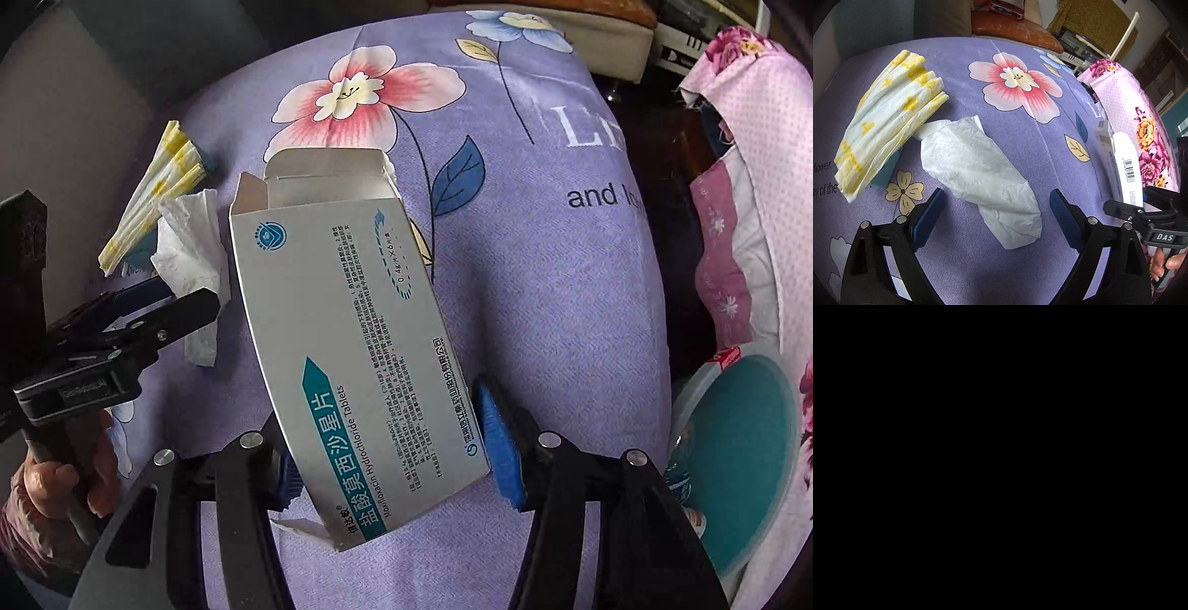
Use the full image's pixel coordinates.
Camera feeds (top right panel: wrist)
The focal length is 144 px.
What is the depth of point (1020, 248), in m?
0.111
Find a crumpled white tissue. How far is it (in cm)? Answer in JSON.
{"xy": [977, 168], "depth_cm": 10.4}
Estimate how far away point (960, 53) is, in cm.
20.9
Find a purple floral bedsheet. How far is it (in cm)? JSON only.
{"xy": [1001, 270], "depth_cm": 9.8}
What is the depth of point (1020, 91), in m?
0.197
